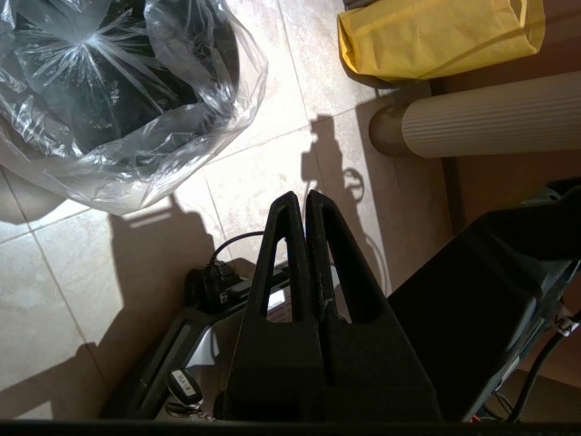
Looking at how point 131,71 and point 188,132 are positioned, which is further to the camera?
point 131,71

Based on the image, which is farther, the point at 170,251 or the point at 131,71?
the point at 170,251

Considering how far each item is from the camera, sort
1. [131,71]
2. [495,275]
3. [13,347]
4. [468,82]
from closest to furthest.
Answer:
[495,275] < [131,71] < [13,347] < [468,82]

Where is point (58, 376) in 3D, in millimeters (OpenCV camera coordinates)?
(-362, 247, 586)

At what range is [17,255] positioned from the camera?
0.545 meters

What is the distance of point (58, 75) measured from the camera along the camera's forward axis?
415 mm

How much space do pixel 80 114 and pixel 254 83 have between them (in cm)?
19.3

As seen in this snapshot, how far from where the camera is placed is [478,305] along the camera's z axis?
266mm

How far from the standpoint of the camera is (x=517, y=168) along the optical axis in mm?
1178

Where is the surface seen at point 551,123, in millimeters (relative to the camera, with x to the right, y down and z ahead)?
(489, -176, 768)

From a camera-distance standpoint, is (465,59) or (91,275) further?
(465,59)

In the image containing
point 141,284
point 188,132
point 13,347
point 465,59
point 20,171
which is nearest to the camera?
point 20,171

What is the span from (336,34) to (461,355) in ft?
2.880

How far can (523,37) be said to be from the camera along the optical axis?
80.7 centimetres

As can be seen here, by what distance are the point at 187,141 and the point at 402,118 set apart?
2.415ft

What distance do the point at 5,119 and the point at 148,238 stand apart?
41.0 centimetres

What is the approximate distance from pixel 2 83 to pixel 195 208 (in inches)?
18.13

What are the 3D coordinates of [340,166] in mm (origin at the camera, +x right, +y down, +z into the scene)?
(124, -129, 1005)

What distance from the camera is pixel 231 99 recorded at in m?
0.419

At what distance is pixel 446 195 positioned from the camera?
1366 mm

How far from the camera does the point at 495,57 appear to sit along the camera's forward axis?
0.856 m

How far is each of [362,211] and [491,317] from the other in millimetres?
815

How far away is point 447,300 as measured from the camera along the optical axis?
0.278m
